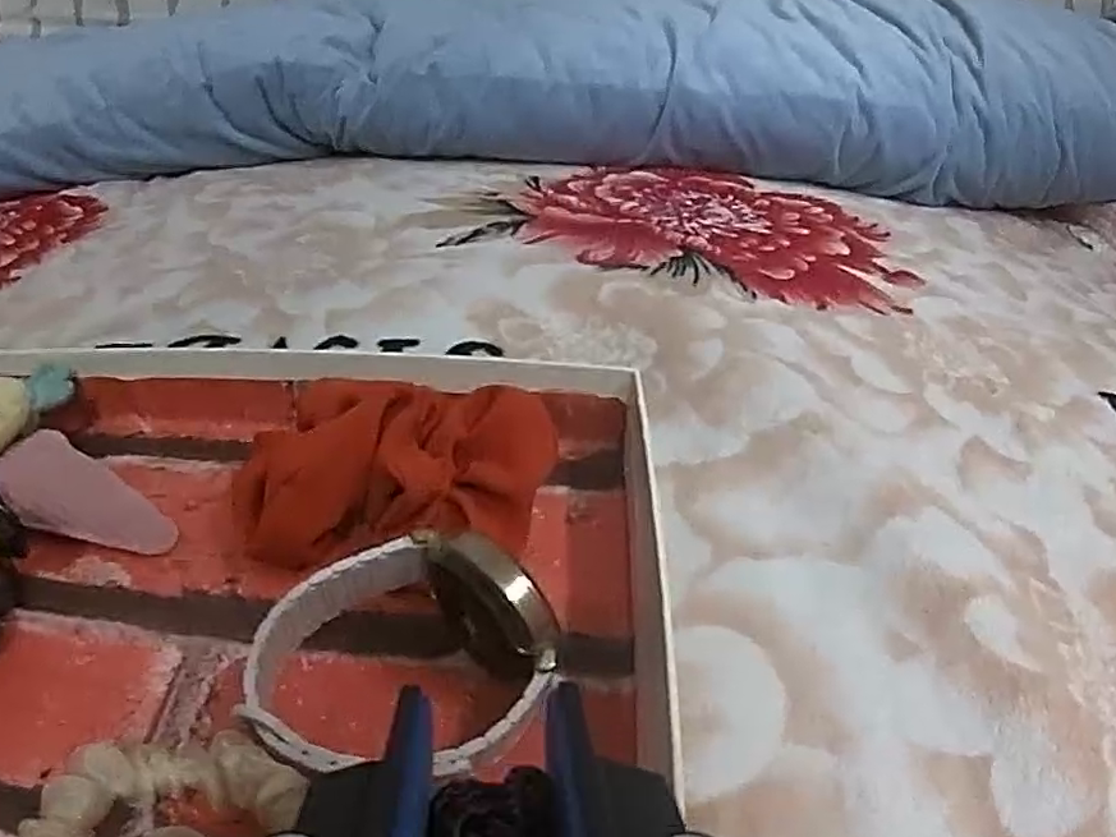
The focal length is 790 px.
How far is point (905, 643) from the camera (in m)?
0.197
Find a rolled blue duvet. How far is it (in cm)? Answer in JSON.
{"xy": [509, 84], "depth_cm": 55.9}
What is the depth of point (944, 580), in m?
0.214
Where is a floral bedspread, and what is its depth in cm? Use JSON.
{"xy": [993, 631], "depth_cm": 19.8}
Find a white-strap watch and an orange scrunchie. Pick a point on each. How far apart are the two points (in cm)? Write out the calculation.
White-strap watch: at (405, 631), depth ≈ 21.6 cm
Orange scrunchie: at (405, 465), depth ≈ 21.3 cm
Offset across the image ≈ 4.6 cm
Depth offset = 21.6 - 21.3 = 0.3 cm
Straight-line distance = √(offset across the image² + depth offset²) = √(4.6² + 0.3²) = 4.6 cm
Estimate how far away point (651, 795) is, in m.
0.090
